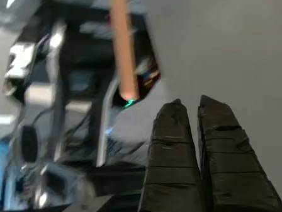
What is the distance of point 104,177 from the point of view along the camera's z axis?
0.635 m

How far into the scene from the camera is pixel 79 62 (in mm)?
885

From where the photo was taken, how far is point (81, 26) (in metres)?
0.765

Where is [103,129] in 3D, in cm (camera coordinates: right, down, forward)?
(-9.1, 5.6, 96.1)

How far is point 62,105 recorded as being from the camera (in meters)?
0.896

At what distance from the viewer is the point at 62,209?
1.648 feet

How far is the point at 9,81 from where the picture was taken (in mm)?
899

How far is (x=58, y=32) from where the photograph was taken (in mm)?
824

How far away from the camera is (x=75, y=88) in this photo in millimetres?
912

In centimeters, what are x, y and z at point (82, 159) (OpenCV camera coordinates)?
(-13.6, 12.4, 94.6)
